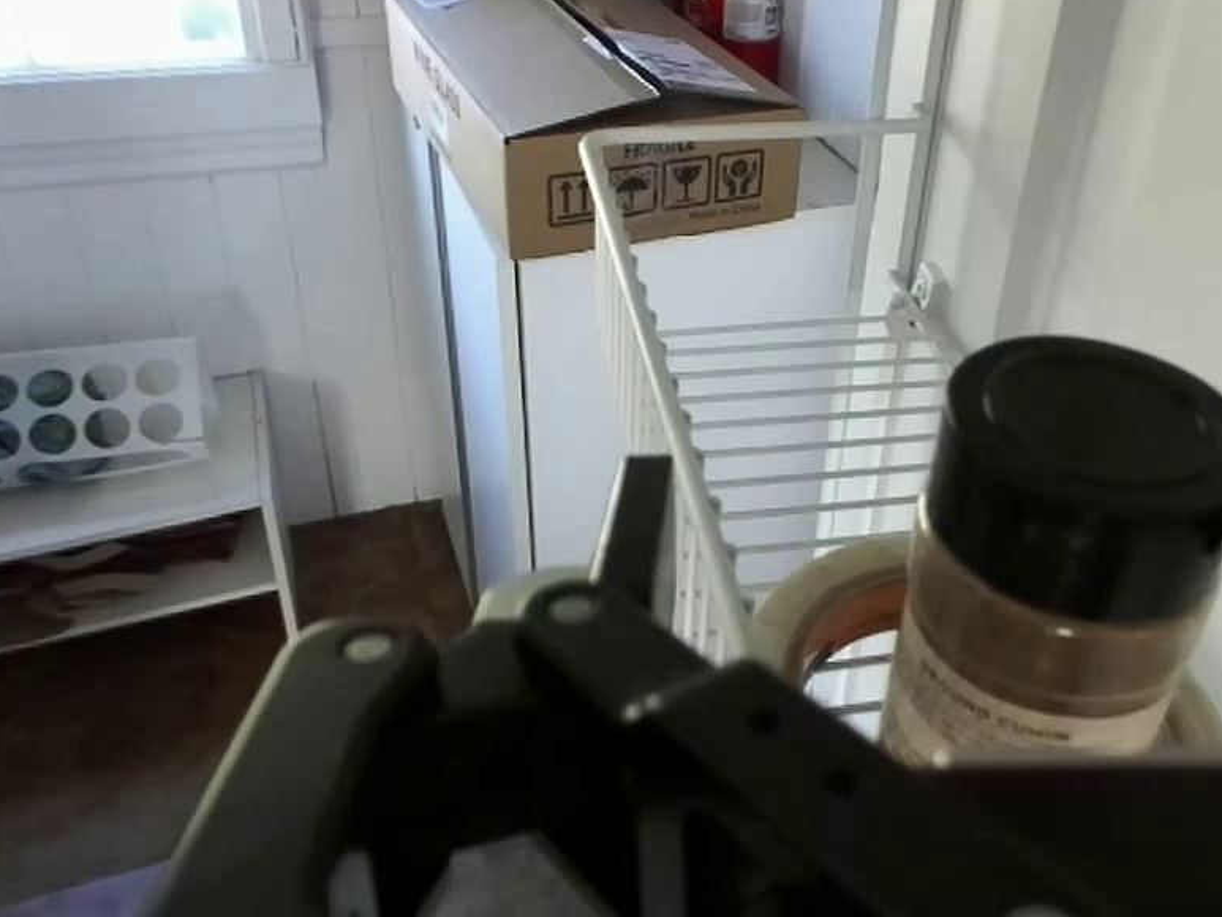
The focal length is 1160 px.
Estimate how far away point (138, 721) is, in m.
1.46
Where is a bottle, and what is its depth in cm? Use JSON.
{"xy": [1093, 471], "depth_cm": 16.5}
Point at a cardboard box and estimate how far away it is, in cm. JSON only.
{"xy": [538, 57], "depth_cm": 102.6}
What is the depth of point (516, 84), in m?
0.98
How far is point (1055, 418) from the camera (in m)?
0.17
